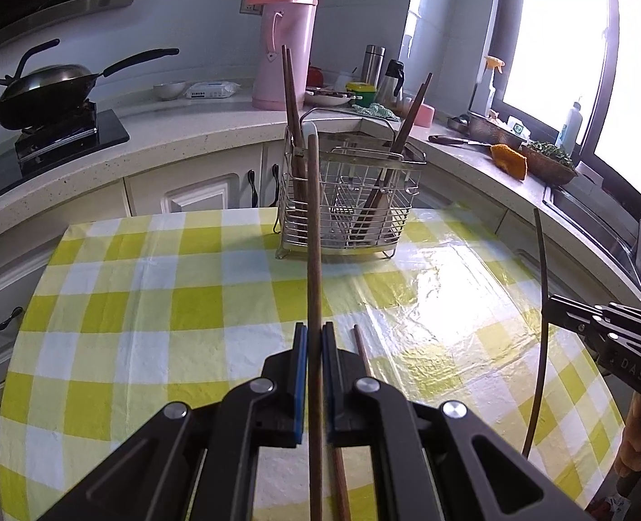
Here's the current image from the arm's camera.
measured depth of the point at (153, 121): 47.7 centimetres
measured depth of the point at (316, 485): 9.1 centimetres
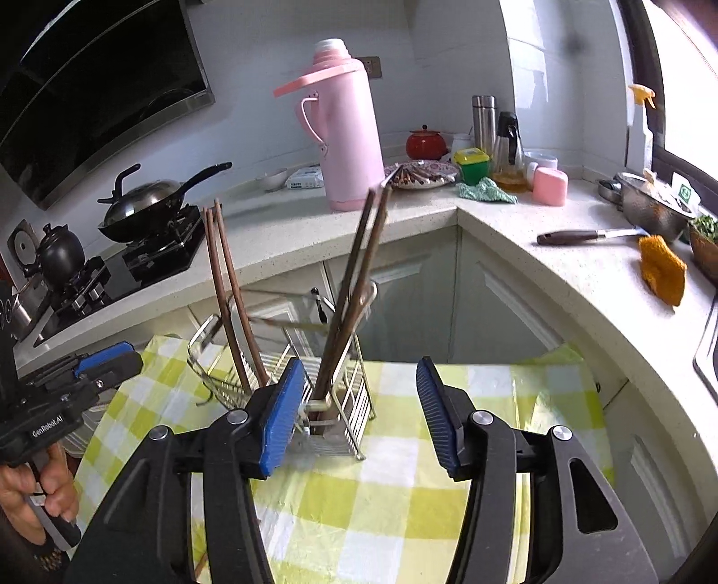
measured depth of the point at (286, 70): 69.1 centimetres
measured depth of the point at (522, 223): 42.1 centimetres
